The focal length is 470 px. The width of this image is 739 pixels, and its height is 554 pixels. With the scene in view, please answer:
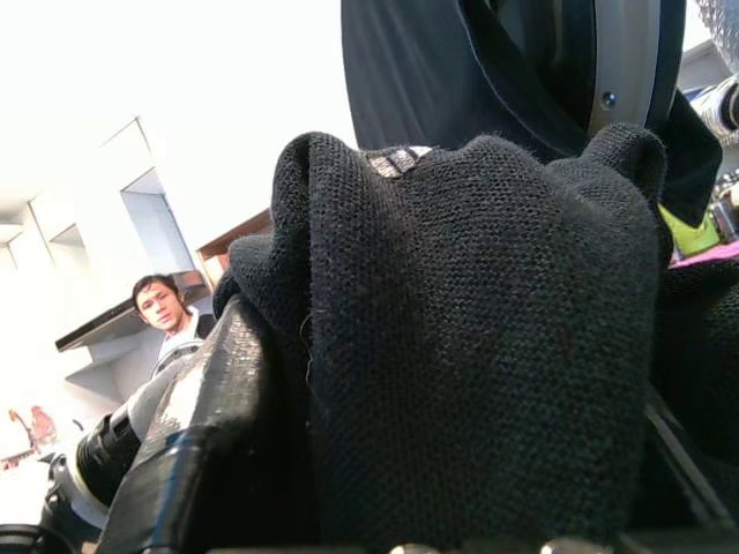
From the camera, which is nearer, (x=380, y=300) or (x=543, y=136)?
(x=380, y=300)

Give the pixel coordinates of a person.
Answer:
(161, 306)

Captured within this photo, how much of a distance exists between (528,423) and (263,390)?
0.033 meters

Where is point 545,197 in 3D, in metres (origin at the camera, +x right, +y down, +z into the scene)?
(0.023, -0.009, 0.062)

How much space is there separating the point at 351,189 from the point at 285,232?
0.039 ft

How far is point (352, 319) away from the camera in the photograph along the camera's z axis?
57 mm

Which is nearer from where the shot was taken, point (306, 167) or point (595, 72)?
point (306, 167)

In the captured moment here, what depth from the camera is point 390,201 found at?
68 millimetres

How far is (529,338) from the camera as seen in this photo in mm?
56

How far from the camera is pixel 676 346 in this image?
7.2cm

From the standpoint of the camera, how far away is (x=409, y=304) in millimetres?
60

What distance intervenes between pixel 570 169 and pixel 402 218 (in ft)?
0.107

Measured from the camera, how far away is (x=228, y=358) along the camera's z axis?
0.212ft

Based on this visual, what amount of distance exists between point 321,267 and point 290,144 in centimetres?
2.5

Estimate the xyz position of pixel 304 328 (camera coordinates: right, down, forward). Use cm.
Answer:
(-0.9, 0.8, 6.7)

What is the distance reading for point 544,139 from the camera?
1.213 feet

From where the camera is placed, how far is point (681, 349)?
7.2 centimetres

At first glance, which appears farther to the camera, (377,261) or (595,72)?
(595,72)
